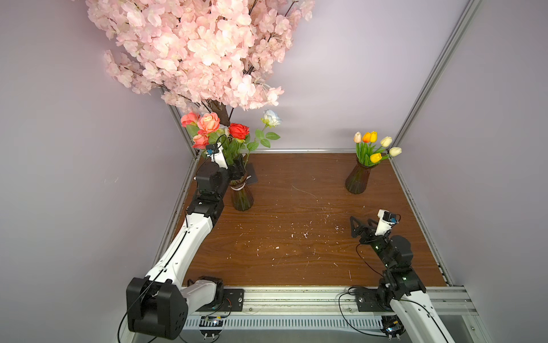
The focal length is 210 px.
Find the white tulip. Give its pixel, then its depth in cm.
(394, 151), 83.1 cm
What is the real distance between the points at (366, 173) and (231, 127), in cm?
62.7
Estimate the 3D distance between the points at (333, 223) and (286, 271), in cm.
29.3
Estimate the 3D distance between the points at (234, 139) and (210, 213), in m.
0.339
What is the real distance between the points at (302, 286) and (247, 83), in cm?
73.0
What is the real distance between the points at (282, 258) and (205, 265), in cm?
31.2
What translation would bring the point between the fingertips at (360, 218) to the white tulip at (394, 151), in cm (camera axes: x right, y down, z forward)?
14.4, -26.6, 1.4
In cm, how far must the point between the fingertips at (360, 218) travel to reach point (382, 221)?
11.0
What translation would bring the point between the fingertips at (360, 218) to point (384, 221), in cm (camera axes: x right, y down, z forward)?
4.2, -1.5, -10.9
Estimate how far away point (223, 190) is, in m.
0.641
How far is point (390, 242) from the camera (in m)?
0.622
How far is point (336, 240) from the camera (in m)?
0.892
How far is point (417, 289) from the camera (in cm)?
57.7
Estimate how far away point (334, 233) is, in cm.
91.2
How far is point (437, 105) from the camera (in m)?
0.903
